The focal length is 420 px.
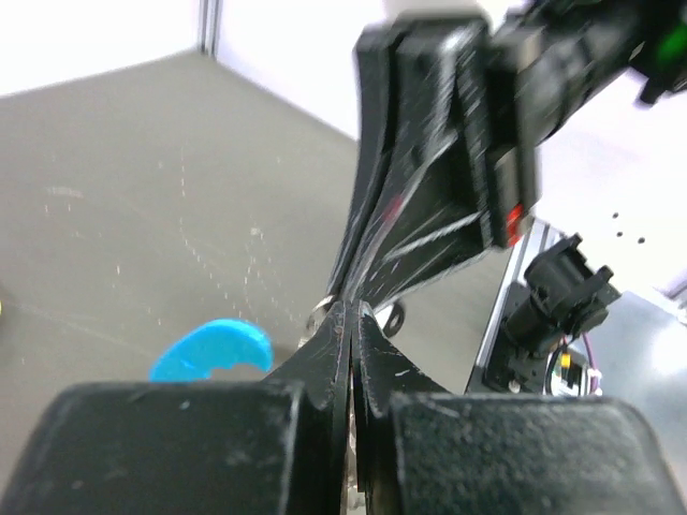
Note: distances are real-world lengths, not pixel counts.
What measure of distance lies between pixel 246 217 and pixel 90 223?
0.174 m

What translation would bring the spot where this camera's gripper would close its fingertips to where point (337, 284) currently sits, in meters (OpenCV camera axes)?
(-0.006, -0.007, 0.036)

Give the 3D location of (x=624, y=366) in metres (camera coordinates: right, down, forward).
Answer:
(0.373, 0.147, 0.563)

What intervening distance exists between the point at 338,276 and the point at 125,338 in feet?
0.949

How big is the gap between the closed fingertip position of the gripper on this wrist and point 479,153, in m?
0.081

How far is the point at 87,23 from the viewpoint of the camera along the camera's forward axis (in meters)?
0.639

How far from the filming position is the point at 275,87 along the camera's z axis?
0.812 metres

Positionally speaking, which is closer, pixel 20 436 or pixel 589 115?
pixel 20 436

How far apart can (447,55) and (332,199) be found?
0.486 meters

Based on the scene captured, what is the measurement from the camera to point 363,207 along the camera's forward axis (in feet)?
0.591

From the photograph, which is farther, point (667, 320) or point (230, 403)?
point (667, 320)

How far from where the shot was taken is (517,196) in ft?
0.601

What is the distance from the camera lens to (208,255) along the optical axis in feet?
1.568

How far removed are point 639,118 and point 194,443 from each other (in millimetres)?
758

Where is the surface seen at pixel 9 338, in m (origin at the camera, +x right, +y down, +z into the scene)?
(-0.288, 0.068, 0.352)

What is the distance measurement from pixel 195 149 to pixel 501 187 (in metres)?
0.532

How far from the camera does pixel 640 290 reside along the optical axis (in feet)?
2.305

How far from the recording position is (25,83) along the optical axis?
59.3 cm

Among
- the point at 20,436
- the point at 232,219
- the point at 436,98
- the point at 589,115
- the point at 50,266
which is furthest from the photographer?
the point at 589,115

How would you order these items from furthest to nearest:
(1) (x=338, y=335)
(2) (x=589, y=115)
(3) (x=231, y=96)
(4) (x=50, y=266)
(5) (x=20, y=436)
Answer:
(3) (x=231, y=96) > (2) (x=589, y=115) > (4) (x=50, y=266) > (5) (x=20, y=436) > (1) (x=338, y=335)

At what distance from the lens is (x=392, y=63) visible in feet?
0.527

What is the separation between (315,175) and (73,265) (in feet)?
1.149

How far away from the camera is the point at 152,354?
381mm

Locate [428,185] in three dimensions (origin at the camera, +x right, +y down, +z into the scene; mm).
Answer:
(34, -31, 180)

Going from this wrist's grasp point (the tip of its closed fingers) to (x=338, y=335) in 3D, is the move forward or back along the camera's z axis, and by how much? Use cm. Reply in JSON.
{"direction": "back", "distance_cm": 4.1}

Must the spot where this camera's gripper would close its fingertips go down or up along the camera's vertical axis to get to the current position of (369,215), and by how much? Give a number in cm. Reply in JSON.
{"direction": "up", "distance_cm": 3.8}
